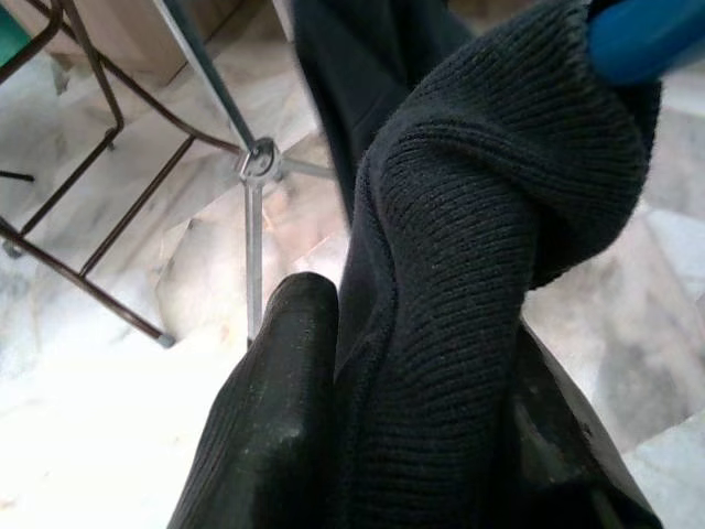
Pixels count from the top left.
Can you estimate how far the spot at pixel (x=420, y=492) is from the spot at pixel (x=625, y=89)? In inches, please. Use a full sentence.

Taking depth into account, the spot at pixel (x=625, y=89) and the spot at pixel (x=420, y=492) are 2.3 in apart.

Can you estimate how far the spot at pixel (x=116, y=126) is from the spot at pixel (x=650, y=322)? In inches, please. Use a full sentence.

Taking depth into account, the spot at pixel (x=650, y=322) and the spot at pixel (x=116, y=126) are 47.9 in apart.

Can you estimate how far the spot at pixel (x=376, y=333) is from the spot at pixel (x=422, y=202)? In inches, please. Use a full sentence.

Taking depth into account, the spot at pixel (x=422, y=202) and the spot at pixel (x=376, y=333) are 0.8 in apart.

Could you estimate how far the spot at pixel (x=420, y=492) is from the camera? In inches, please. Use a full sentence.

Measured from the camera, the spot at pixel (x=420, y=492) is 2.1 in away.

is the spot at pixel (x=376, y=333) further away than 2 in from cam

Yep

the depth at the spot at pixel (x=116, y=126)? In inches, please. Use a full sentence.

Seen from the camera, the spot at pixel (x=116, y=126) lies at a depth of 43.3 in.

